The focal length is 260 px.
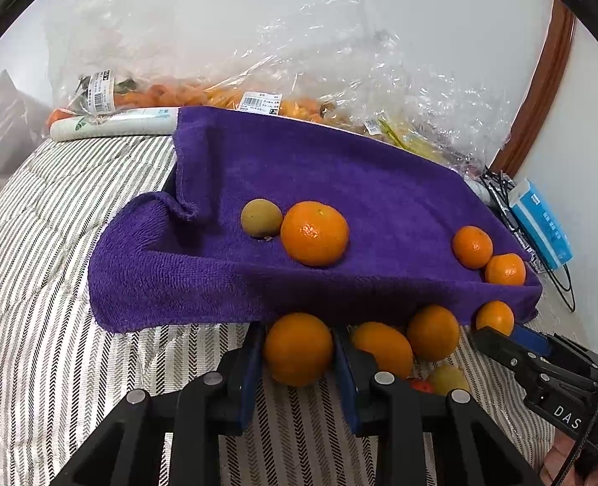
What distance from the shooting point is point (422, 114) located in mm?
341

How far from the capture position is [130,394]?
6.0 cm

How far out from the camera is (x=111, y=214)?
154mm

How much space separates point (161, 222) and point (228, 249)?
0.157ft

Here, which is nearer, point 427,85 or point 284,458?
point 284,458

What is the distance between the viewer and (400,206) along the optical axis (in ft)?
0.818

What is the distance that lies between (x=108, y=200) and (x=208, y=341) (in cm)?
14.3

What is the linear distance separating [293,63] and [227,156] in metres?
0.203

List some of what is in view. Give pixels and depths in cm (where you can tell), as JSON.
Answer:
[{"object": "striped bedspread", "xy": [49, 308]}, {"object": "purple towel", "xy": [344, 174], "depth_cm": 26.2}, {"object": "brownish-green fruit", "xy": [260, 218], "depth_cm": 15.4}, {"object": "round orange", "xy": [298, 348], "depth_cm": 9.8}]

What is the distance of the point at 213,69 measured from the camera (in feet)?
0.976

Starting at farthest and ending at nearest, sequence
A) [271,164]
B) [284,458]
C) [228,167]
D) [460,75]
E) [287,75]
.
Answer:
[460,75] → [287,75] → [271,164] → [228,167] → [284,458]

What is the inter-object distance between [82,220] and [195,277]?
0.131 metres

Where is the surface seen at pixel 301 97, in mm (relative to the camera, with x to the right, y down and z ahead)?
(4, -210, 330)

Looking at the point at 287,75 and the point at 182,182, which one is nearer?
the point at 182,182

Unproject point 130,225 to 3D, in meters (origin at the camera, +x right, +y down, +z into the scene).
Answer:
(-0.079, -0.010, 0.103)

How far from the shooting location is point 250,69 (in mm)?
298

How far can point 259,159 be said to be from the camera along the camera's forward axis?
23.4cm

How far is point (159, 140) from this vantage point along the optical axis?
0.803 ft
